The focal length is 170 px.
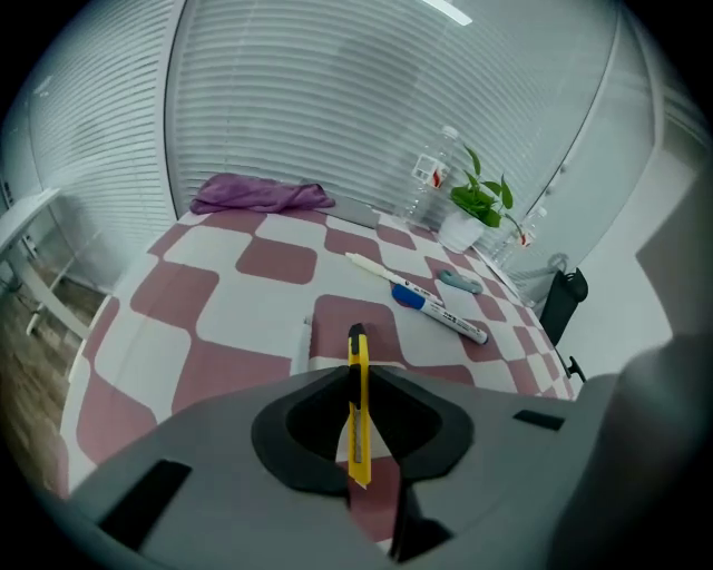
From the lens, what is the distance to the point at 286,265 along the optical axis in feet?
0.582

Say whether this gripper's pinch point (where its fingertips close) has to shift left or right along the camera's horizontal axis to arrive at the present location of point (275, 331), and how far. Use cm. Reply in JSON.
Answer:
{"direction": "left", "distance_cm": 7.4}

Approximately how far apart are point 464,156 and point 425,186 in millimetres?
199

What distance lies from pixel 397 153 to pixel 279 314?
1.374ft

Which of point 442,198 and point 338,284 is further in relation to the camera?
point 442,198

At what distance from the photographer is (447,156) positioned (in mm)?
262

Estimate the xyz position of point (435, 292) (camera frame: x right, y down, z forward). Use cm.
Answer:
(11.5, 1.2, 23.7)

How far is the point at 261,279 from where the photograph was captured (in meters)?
0.153

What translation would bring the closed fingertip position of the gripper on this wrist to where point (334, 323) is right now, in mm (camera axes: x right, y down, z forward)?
(-29, -18, 40)

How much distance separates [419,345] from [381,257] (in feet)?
0.455

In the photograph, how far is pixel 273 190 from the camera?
0.803 feet

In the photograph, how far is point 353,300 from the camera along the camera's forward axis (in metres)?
0.176

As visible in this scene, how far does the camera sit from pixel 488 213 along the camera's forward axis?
0.289 m

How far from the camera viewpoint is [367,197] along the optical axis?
1.335 feet

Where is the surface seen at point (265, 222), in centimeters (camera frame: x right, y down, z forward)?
(-13.4, -9.1, 21.9)

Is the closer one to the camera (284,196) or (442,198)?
(284,196)

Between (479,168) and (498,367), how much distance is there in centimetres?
41.2

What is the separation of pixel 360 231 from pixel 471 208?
233 millimetres

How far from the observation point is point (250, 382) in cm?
9.4

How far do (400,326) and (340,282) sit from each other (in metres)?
0.082

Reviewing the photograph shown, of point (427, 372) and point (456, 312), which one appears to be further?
point (456, 312)

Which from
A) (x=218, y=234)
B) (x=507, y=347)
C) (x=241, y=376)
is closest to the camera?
(x=241, y=376)

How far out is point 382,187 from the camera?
1.283 ft

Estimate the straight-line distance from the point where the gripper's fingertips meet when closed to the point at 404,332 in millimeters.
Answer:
72

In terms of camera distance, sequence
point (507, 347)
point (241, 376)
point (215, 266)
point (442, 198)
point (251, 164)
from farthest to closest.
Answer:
point (442, 198), point (251, 164), point (507, 347), point (215, 266), point (241, 376)

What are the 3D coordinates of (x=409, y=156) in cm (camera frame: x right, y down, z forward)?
(12.4, -30.7, 33.5)

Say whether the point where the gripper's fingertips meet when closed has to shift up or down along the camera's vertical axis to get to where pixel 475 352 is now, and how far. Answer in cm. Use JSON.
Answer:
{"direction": "down", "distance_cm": 3.4}
